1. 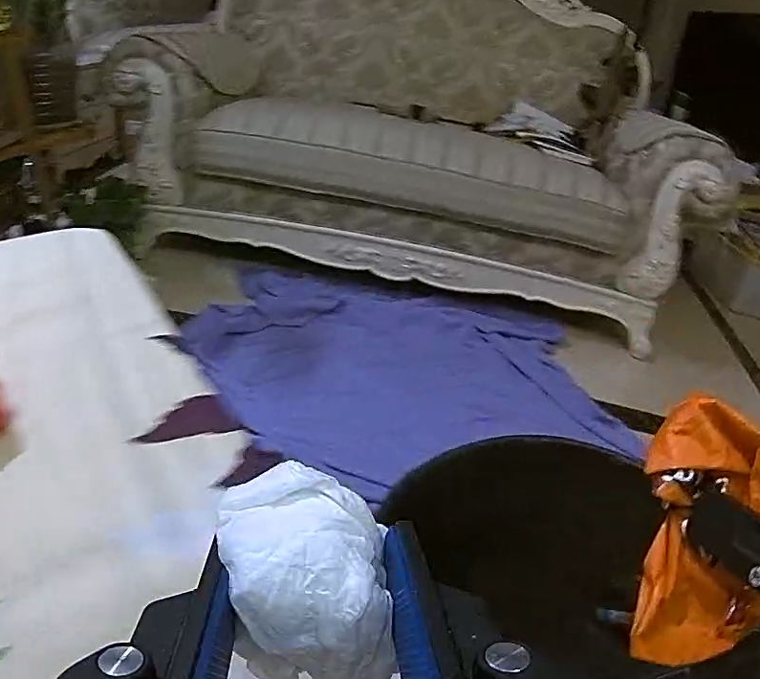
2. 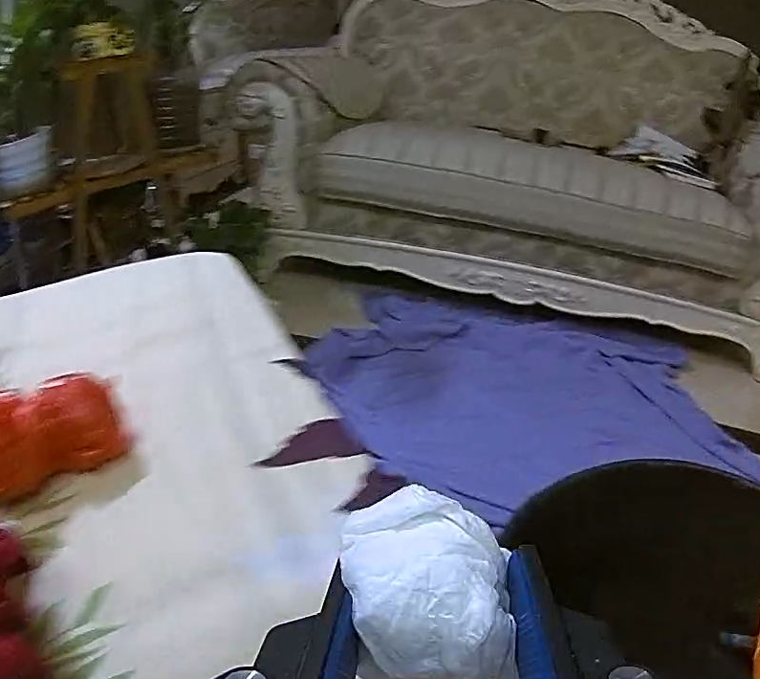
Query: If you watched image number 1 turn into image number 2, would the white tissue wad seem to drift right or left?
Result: right
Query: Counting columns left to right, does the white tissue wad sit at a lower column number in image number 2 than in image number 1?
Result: no
